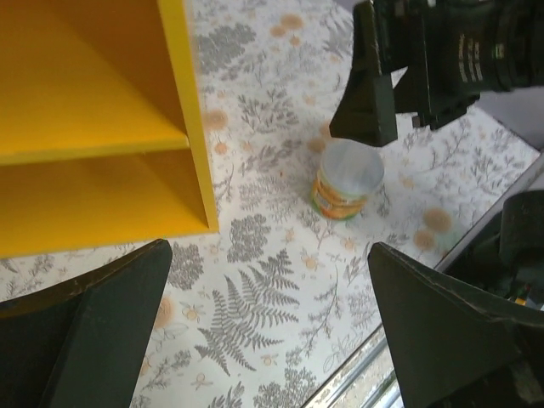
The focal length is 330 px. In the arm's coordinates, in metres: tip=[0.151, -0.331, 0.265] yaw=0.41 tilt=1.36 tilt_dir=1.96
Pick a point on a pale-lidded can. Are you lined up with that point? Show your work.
Pale-lidded can: pixel (350, 173)
Where the gripper would land if lowered straight down: (244, 329)
Gap right in the picture ≈ 0.112 m
Gap up in the picture ≈ 0.160 m
Picture right, in the arm's axes = (cos(yaw), sin(yaw)) = (cos(0.41), sin(0.41)) = (0.917, 0.399)
Picture up, in the arm's axes = (-sin(yaw), cos(yaw)) = (-0.399, 0.917)
Move = gap right × picture right + gap up × picture up = 0.112 × (0.917, 0.399) + 0.160 × (-0.399, 0.917) = (0.039, 0.191) m
Goal = tip + move = (0.151, -0.331) + (0.039, 0.191) = (0.190, -0.140) m
Distance to move = √(0.039² + 0.191²) = 0.195 m
Lined up (within 0.02 m)? 0.195 ≥ 0.02, so no
